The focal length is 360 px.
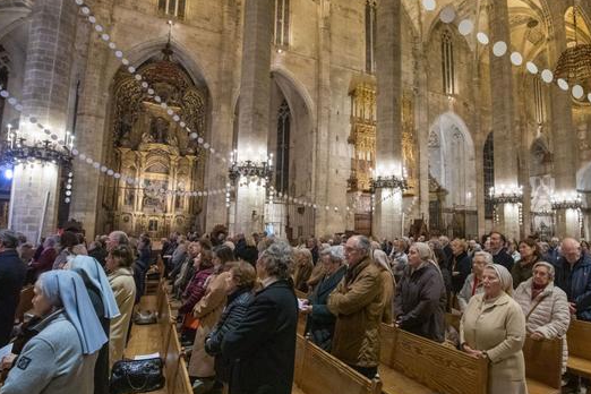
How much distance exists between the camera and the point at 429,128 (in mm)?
20116

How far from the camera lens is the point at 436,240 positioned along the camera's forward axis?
793 cm

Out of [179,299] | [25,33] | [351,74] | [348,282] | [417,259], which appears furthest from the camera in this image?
[351,74]

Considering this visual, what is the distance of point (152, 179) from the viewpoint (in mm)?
17193

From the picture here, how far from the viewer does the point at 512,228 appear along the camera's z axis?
1439 centimetres

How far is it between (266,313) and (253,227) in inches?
366

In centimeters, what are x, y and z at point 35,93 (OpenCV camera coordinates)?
(-610, -244, 903)

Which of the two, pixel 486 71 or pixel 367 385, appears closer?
pixel 367 385

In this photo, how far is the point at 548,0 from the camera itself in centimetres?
1691

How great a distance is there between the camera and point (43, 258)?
5.55 m

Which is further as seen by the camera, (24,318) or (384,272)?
(24,318)

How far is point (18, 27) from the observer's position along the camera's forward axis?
590 inches

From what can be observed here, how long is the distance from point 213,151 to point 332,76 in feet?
25.5

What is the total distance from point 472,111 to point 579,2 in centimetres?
709

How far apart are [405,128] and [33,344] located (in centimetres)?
1840

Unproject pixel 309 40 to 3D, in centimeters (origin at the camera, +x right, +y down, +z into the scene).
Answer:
(77, -792, 1823)

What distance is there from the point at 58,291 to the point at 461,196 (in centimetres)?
2207

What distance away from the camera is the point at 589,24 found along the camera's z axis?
17.3 metres

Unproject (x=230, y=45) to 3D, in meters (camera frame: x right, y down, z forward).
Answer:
(-2.78, -6.58, 15.99)

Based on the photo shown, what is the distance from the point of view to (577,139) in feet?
75.3

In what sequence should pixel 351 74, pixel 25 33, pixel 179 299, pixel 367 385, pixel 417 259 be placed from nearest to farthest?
pixel 367 385 → pixel 417 259 → pixel 179 299 → pixel 25 33 → pixel 351 74

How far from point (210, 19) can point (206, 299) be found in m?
16.3

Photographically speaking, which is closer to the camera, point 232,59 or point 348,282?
point 348,282
